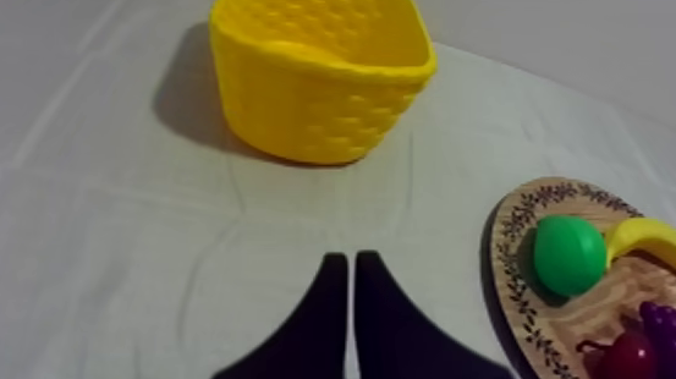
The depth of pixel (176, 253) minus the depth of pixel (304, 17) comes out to -20.9 centimetres.
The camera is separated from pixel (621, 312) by 39.1 centimetres.
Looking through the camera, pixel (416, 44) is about 42.9 centimetres away.
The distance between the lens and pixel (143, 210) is 33.8 centimetres.
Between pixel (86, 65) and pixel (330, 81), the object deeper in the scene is pixel (86, 65).
